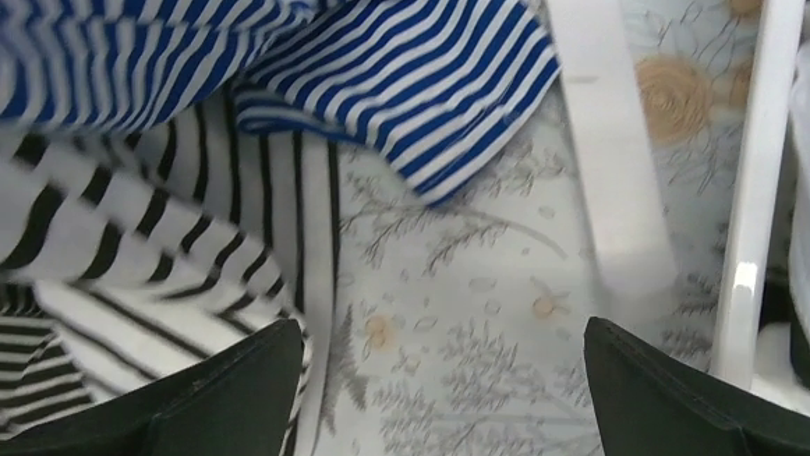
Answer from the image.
Input: With the broad-striped garment at (354, 32) as the fixed target, is the black-and-white striped garment at (156, 246) moved down or up in the image?
Output: up
Input: Which side of the jaws is the broad-striped garment at (354, 32) on in the picture, left or right?
Output: left
Input: Say right or left: which way should the black-and-white striped garment at (156, 246) move to be centred horizontally in this photo?
Output: right
Input: The broad-striped garment at (354, 32) is fixed in place. Closer to the camera or farther from it: which way does the black-and-white striped garment at (156, 246) have to go to reach it?
Output: farther
